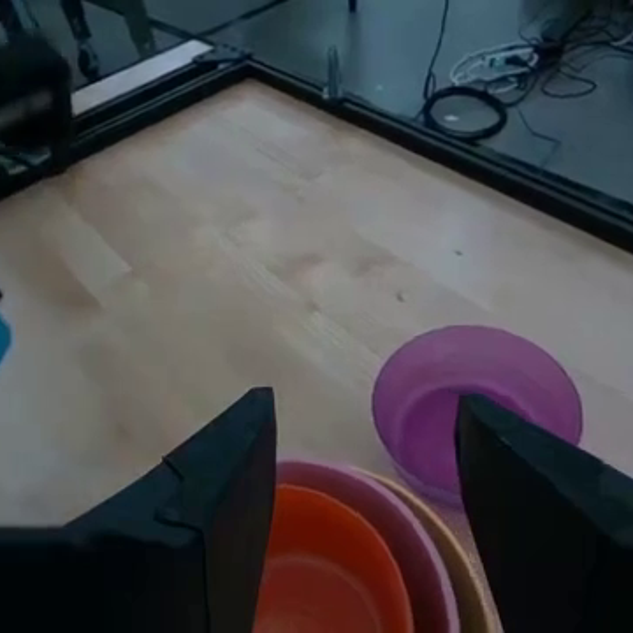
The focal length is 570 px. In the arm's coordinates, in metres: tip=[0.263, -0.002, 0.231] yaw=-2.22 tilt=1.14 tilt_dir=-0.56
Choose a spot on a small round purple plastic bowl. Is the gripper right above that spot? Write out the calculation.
Small round purple plastic bowl: pixel (466, 359)
Spot straight below the gripper: below the image
Offset right in the image ≈ 0.061 m
Offset up in the image ≈ 0.186 m
Image right, in the arm's axes = (cos(yaw), sin(yaw)) = (cos(-2.22), sin(-2.22)) = (-0.605, -0.797)
Image up, in the arm's axes = (-sin(yaw), cos(yaw)) = (0.797, -0.605)
Move = offset right * image right + offset up * image up = 0.061 * (-0.605, -0.797) + 0.186 * (0.797, -0.605) = (0.111, -0.161) m
Goal = tip + move = (0.263, -0.002) + (0.111, -0.161) = (0.374, -0.163) m
Distance to move = sqrt(0.111^2 + (-0.161)^2) = 0.196 m
Lined up (within 0.02 m)? 0.196 >= 0.02, so no
